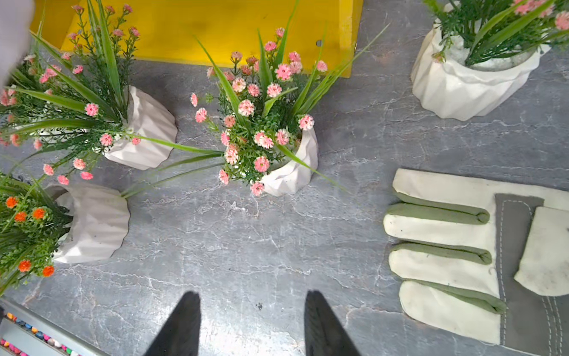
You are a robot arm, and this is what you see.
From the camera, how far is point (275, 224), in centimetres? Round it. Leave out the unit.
34
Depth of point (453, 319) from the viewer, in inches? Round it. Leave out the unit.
11
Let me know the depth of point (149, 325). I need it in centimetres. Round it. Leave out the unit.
34
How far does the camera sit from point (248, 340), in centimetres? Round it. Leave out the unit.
32
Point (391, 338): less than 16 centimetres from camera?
No.
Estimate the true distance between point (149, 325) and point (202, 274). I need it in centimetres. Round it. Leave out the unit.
9
